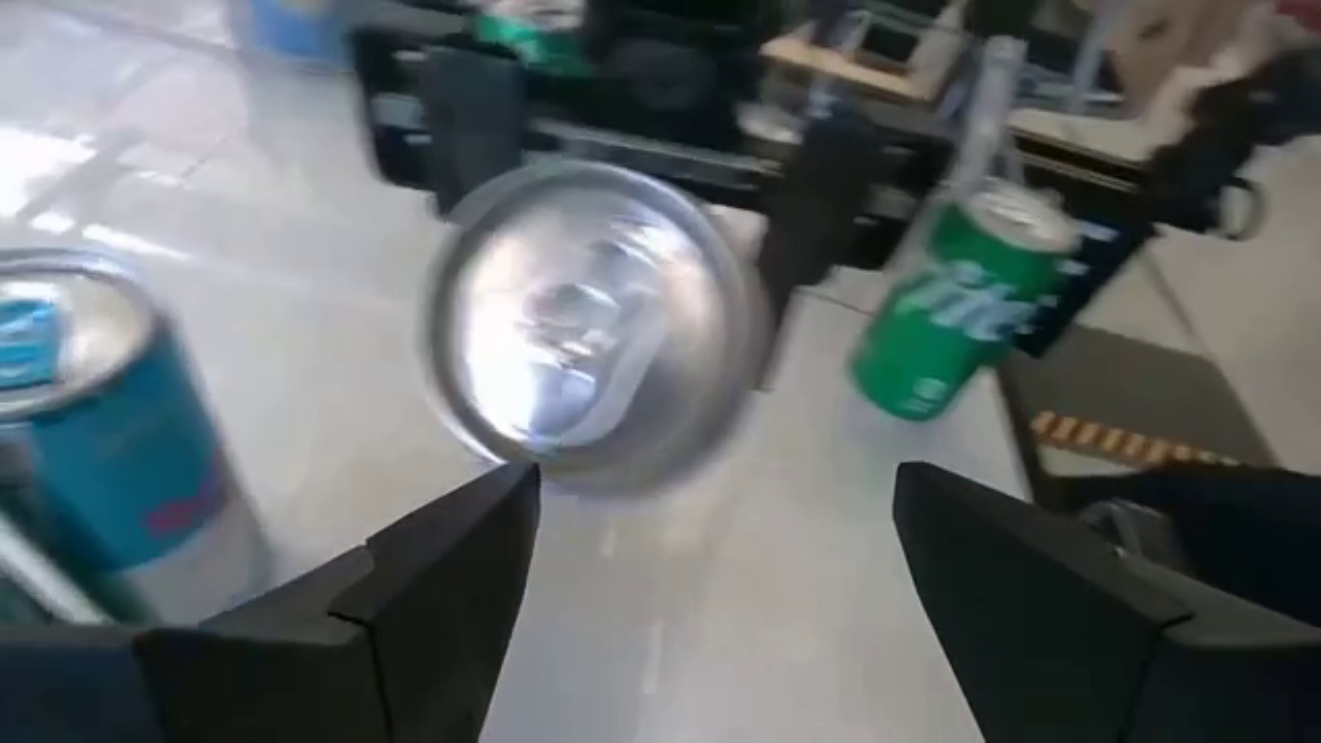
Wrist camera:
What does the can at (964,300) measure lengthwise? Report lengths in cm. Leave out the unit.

12.5

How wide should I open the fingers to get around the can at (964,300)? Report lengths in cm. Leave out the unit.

5.5

